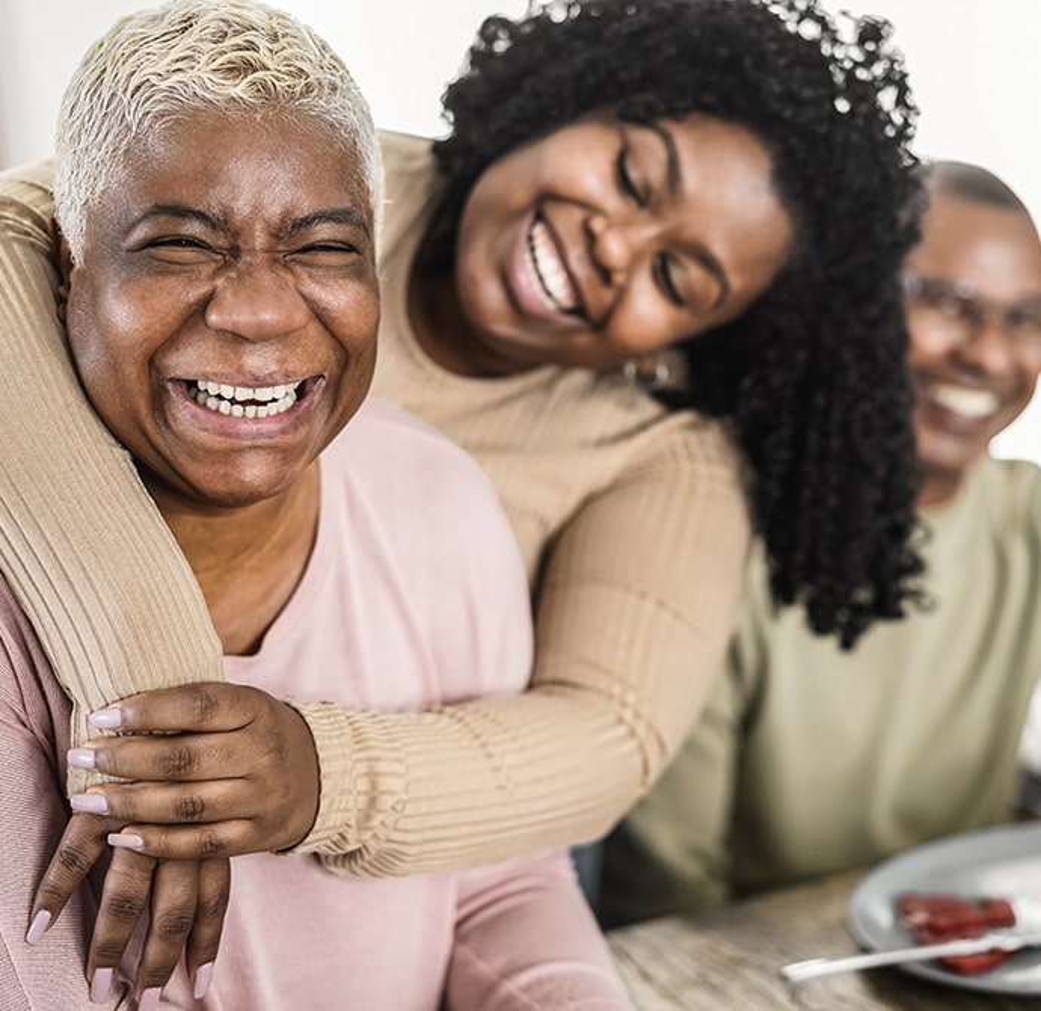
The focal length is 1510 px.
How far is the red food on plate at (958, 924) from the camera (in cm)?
128.8
